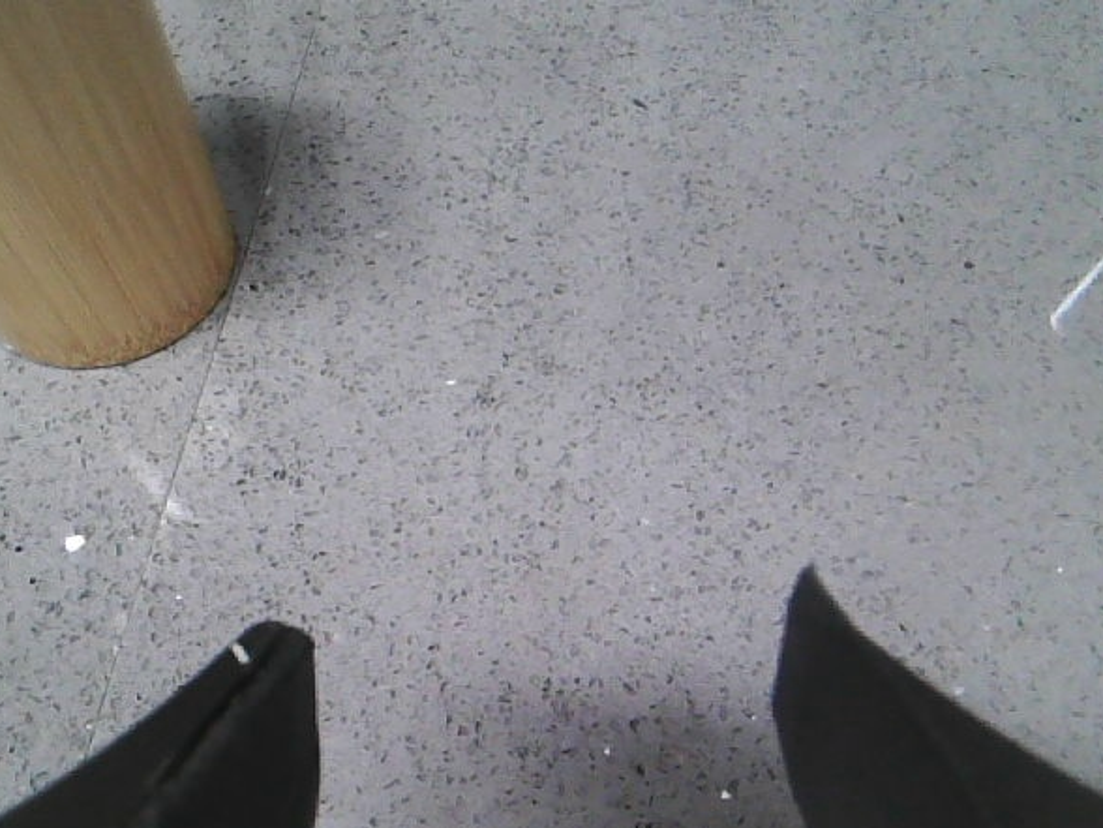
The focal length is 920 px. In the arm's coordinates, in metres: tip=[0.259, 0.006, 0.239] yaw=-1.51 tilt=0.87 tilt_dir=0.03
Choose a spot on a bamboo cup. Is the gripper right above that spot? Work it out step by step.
Bamboo cup: pixel (81, 230)
Spot straight below the gripper: (532, 814)
Gap right in the image ≈ -0.110 m
Gap up in the image ≈ 0.128 m
Image right, in the arm's axes = (cos(yaw), sin(yaw)) = (cos(-1.51), sin(-1.51)) = (0.061, -0.998)
Image up, in the arm's axes = (-sin(yaw), cos(yaw)) = (0.998, 0.061)
Move = gap right × image right + gap up × image up = -0.110 × (0.061, -0.998) + 0.128 × (0.998, 0.061) = (0.121, 0.118) m
Goal = tip + move = (0.259, 0.006) + (0.121, 0.118) = (0.380, 0.124) m
Distance to move = √(0.121² + 0.118²) = 0.169 m
Lined up (within 0.02 m)? 0.169 ≥ 0.02, so no
